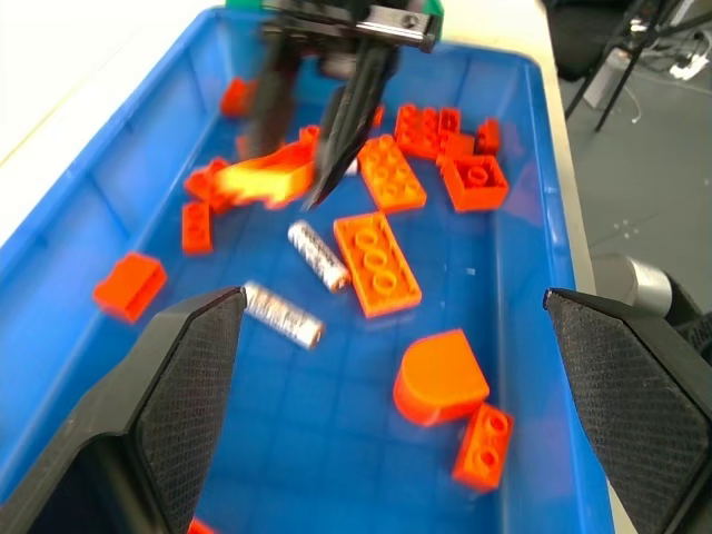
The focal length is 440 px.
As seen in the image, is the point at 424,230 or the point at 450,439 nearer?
the point at 450,439

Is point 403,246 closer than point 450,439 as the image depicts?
No

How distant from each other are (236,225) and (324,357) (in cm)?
9.7

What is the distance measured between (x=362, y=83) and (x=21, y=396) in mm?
190

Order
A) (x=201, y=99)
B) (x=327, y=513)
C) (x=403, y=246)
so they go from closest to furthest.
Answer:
1. (x=327, y=513)
2. (x=403, y=246)
3. (x=201, y=99)

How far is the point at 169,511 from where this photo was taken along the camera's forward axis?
63 millimetres

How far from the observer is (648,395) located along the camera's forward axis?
0.215 ft

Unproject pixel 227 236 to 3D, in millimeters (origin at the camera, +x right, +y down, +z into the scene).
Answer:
(-74, -19, 251)

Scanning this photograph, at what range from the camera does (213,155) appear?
28.8 cm

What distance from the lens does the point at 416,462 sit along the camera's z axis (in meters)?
0.19

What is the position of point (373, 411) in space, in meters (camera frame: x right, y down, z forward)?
(0.008, 0.065, 0.201)

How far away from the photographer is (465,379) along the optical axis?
182mm

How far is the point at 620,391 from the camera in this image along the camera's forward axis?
72 millimetres

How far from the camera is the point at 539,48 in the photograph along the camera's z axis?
424 millimetres

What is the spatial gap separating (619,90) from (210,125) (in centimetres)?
143.8

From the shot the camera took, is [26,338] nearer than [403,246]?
Yes

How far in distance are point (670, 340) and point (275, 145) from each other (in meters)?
0.17

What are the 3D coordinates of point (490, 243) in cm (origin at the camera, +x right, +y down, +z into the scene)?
(8.0, -1.6, 26.1)

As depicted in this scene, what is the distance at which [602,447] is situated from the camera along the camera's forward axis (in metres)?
0.08

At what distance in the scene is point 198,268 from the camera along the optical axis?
237 mm

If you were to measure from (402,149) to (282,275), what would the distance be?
4.90 inches

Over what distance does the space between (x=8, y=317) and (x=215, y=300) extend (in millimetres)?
138

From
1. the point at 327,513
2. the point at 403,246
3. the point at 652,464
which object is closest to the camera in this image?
the point at 652,464
